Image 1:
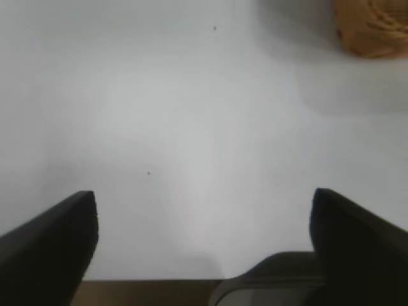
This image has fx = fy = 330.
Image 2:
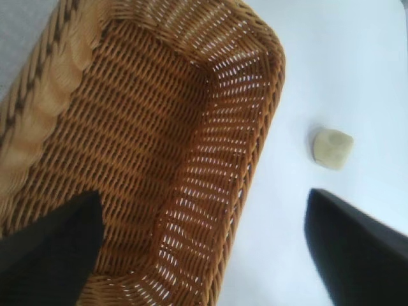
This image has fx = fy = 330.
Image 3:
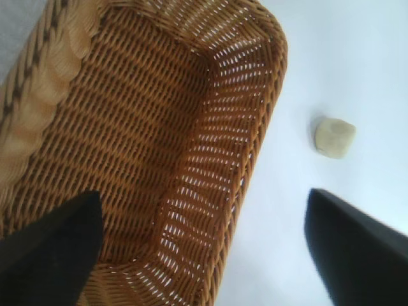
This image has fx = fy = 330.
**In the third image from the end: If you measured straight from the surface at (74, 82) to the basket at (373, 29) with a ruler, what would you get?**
0.273 metres

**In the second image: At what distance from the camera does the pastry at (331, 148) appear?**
0.482 metres

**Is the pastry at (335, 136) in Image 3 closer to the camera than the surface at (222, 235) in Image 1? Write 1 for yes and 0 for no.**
0

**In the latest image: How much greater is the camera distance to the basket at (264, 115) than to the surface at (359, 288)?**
0.204 metres

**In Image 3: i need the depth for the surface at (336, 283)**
0.102 metres

